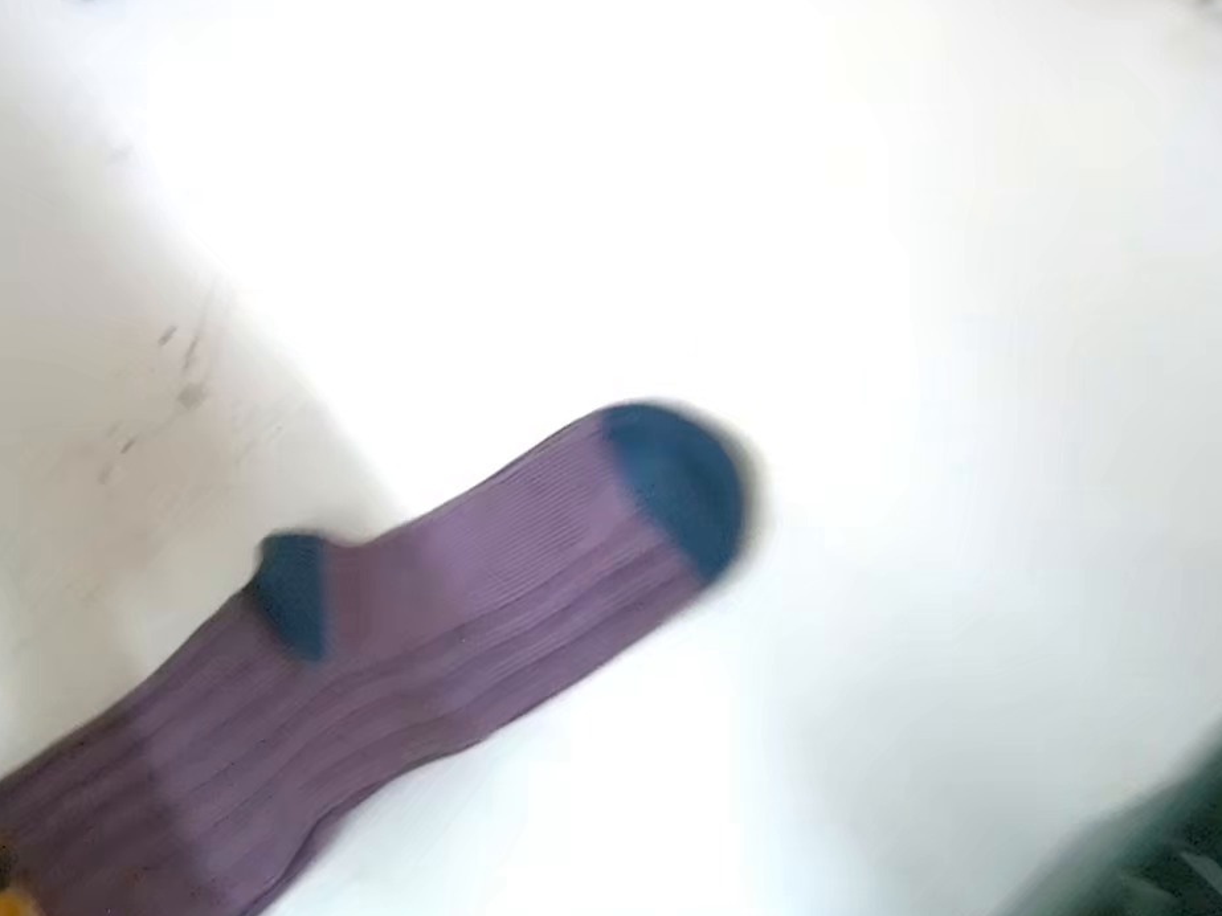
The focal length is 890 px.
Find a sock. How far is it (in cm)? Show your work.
Position in the image: (384, 688)
Edges: (37, 909), (686, 413)
Size in pixels = √((686 - 37)² + (909 - 413)²) = 817 px
True size ≈ 27.0 cm
Depth = focal length · true size / size in pixels = 890 · 27.0 / 817 = 29.4 cm
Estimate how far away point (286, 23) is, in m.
0.446
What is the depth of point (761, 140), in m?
0.386
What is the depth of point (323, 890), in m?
0.284
